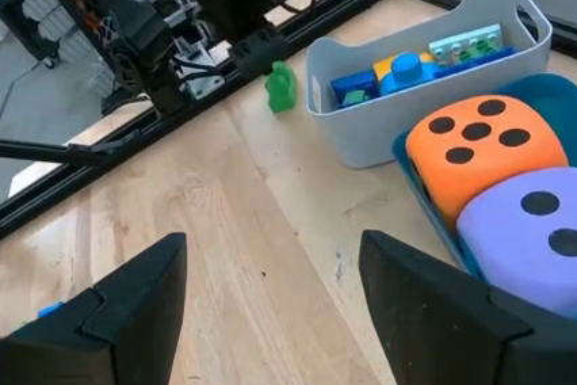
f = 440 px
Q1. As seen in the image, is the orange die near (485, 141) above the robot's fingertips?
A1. Yes.

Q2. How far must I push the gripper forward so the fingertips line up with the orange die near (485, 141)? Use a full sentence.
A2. For the fingertips to be even with the orange die near (485, 141), the arm must advance 17.3cm.

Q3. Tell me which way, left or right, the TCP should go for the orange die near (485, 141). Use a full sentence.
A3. In the photo, the orange die near (485, 141) is found to the right of the gripper.

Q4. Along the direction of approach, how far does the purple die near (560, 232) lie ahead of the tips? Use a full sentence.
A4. Only counting the approach direction, the purple die near (560, 232) is forward of the fingertip plane by 10.1cm.

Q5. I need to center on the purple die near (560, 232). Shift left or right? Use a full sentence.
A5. Horizontally, the purple die near (560, 232) is offset from the gripper to the right.

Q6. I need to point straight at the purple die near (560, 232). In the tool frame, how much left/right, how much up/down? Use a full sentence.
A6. The alignment correction needed for the purple die near (560, 232) in the gripper's frame is 15.9cm to the right and 5.1cm down.

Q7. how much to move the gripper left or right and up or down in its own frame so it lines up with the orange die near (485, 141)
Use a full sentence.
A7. In the gripper's own frame, pointing the fingers straight at the orange die near (485, 141) calls for a shift of 15.4cm to the right and 2.3cm down.

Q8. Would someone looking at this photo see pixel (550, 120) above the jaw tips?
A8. Yes.

